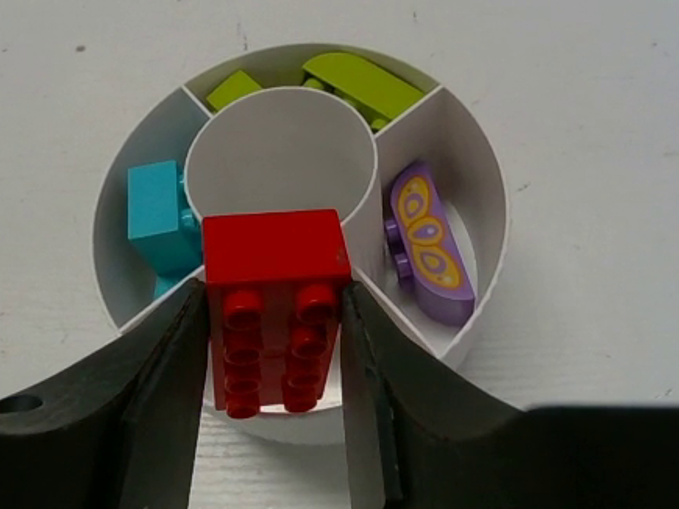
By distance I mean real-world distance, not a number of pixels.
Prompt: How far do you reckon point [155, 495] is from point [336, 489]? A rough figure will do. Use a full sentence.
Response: The Euclidean distance from point [155, 495] to point [336, 489] measures 7 inches.

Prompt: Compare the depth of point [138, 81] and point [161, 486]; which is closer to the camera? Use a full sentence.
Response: In the depth comparison of point [138, 81] and point [161, 486], the closer one is point [161, 486].

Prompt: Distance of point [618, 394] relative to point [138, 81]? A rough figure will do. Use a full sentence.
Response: The real-world distance between point [138, 81] and point [618, 394] is approximately 12 inches.

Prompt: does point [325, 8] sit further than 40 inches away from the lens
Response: no

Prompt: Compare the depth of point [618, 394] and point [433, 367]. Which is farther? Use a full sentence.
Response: Of the pair point [618, 394] and point [433, 367], the one farther out is point [618, 394].

